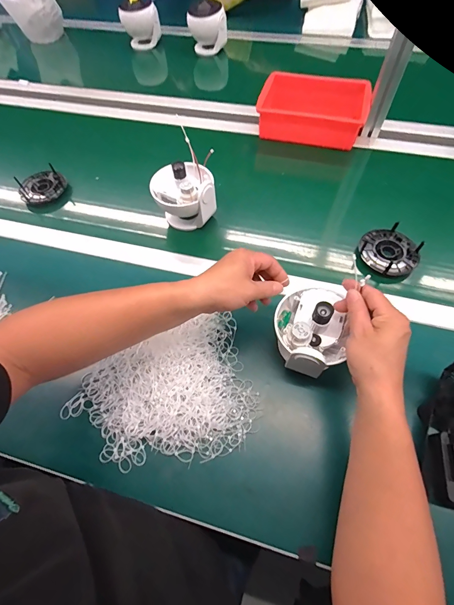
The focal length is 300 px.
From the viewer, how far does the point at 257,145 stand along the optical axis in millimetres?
745

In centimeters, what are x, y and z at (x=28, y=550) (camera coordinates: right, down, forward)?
(-14.0, 17.6, 21.4)

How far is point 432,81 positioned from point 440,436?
1.169 m

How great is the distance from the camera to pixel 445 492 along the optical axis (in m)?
0.350

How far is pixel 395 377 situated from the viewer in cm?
32.1

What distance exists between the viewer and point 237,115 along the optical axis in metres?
0.790

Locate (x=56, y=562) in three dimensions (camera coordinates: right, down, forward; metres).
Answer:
(-0.123, 0.187, 0.217)

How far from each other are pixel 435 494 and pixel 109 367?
458mm

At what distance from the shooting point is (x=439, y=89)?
3.274 feet

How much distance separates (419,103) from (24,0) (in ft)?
4.453

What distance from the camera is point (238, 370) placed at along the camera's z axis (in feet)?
1.503

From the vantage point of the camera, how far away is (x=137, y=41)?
1006 mm

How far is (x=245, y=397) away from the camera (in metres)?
0.434

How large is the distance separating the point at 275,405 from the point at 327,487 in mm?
116

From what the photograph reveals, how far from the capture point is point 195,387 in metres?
0.424

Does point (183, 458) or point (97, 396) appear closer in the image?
point (183, 458)

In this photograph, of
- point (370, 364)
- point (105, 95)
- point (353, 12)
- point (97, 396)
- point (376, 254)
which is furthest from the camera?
point (353, 12)

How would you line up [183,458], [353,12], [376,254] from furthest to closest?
1. [353,12]
2. [376,254]
3. [183,458]

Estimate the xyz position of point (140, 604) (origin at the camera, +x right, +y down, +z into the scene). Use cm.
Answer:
(-6.4, 22.3, 22.4)

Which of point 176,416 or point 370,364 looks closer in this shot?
point 370,364

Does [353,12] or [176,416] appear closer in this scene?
[176,416]

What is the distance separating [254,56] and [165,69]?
0.349m

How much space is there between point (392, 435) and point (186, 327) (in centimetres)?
29.4
